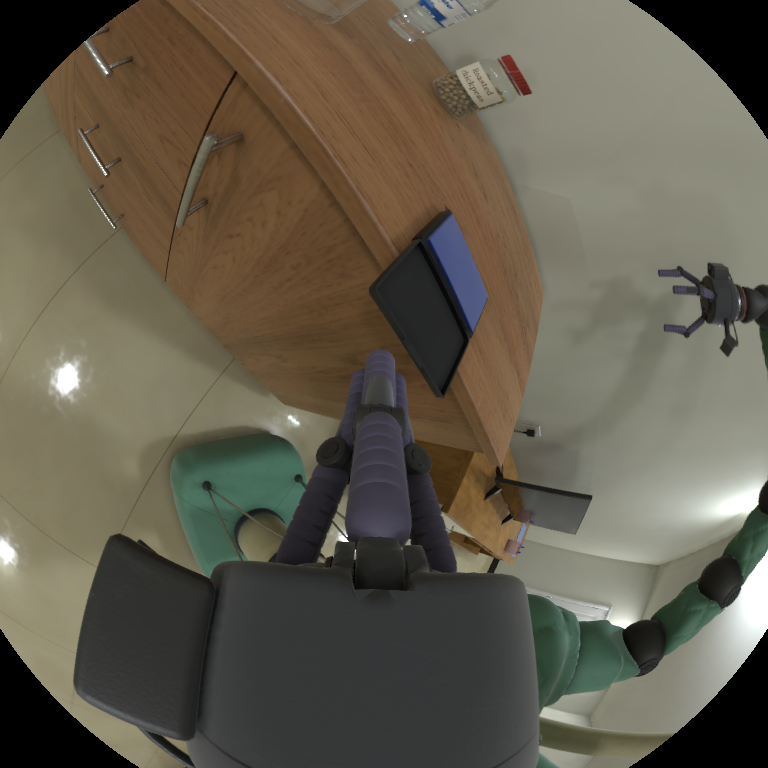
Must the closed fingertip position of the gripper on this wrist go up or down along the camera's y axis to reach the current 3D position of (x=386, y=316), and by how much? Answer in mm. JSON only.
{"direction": "up", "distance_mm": 44}

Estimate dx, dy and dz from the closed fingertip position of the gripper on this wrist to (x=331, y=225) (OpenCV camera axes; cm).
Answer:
(-4.2, -13.5, 7.2)

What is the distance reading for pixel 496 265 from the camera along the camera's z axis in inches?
13.15

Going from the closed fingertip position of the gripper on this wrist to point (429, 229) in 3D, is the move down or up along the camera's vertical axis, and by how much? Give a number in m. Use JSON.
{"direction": "up", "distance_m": 0.126}

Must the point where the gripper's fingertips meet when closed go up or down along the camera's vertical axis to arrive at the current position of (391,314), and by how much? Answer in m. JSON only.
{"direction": "up", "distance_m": 0.045}

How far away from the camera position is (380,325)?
0.939 ft

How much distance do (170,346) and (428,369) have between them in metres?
0.82

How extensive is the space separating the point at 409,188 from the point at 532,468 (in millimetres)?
1644

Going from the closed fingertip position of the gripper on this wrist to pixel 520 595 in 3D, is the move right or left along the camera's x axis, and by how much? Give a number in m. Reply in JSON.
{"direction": "right", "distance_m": 0.029}

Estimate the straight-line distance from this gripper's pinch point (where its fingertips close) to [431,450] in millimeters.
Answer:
1015

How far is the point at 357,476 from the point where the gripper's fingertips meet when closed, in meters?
0.07

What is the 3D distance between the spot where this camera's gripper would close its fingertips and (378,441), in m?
0.06

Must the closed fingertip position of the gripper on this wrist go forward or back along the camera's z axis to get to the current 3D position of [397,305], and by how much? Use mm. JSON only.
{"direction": "forward", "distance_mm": 50}

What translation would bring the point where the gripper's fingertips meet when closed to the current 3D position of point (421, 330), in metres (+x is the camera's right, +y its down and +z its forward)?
(0.031, -0.041, 0.071)

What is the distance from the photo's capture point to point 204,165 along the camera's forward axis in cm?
14.4

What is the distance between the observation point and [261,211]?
220mm

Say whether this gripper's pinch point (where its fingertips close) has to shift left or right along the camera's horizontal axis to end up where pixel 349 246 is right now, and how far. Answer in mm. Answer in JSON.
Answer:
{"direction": "left", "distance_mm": 27}

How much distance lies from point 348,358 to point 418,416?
140 mm

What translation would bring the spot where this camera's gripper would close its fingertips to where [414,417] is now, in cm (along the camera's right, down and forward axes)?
(5.1, 5.2, 30.1)

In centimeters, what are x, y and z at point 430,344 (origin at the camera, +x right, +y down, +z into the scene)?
(3.6, -3.1, 21.2)
